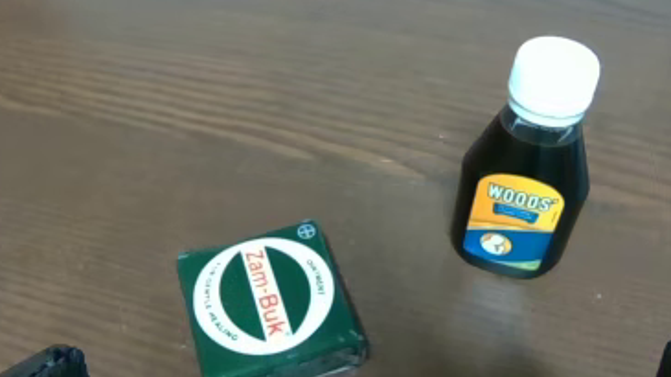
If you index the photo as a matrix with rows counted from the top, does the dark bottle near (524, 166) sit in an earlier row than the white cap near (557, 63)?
no
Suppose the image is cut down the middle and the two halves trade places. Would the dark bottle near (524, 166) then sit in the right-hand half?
no
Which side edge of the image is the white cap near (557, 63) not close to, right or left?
left
